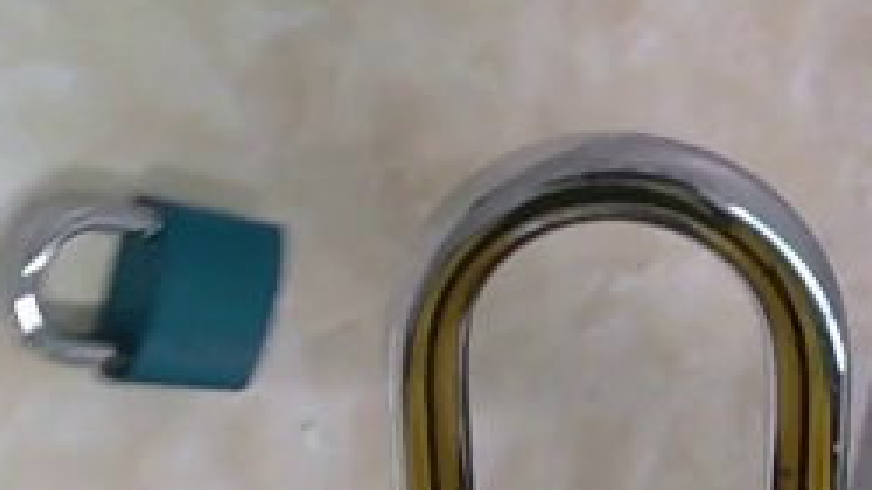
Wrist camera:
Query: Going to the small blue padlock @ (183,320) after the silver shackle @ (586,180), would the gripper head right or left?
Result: Left
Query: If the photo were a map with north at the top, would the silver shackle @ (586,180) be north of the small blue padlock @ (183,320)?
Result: Yes
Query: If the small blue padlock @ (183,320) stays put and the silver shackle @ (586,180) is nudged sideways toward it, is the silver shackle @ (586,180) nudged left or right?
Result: Left
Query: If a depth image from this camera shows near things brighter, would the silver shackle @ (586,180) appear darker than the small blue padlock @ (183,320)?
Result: No
